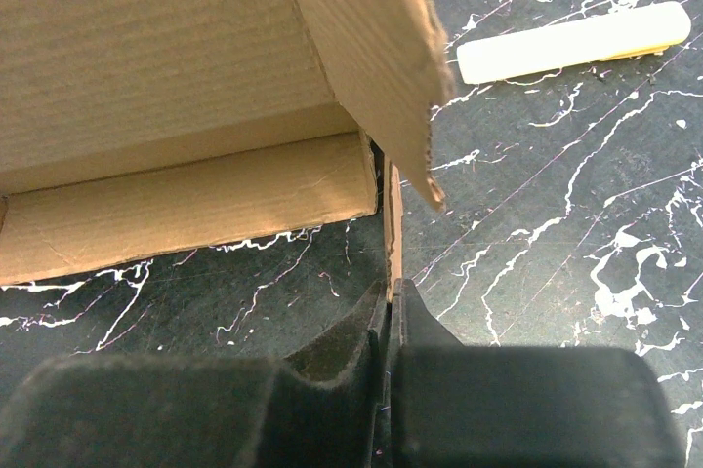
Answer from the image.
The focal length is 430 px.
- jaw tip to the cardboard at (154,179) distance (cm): 10.5
